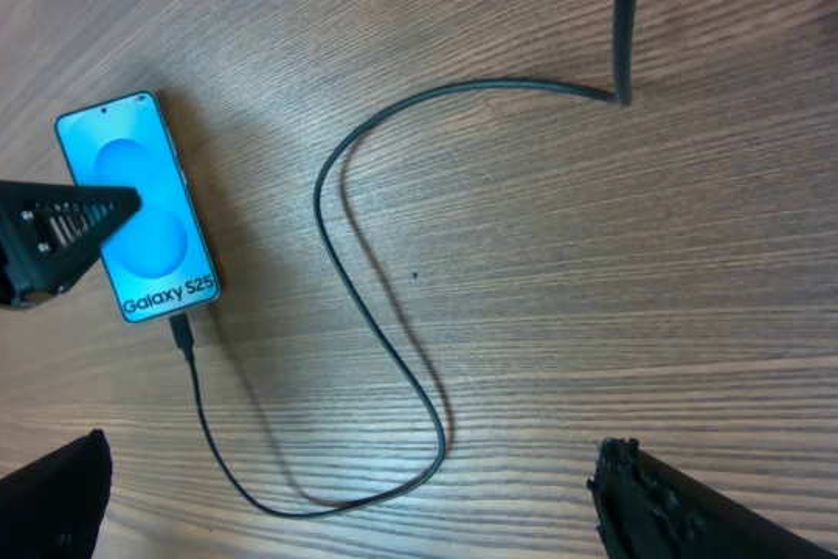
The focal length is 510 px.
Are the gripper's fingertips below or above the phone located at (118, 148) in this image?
below

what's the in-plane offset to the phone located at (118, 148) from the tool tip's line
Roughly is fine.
left: 6 in / up: 0 in

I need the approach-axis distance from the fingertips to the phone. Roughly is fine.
10 in

